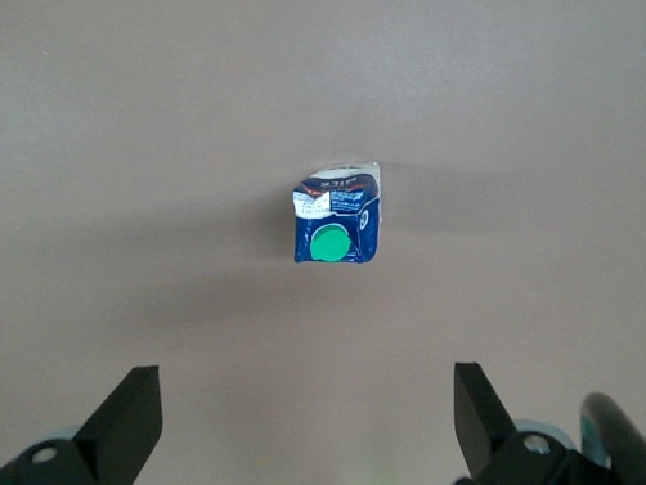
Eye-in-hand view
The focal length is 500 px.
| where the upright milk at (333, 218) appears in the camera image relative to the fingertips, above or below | above |
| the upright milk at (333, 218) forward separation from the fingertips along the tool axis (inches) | 10.2 |
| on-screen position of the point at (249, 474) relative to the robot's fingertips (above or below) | below |
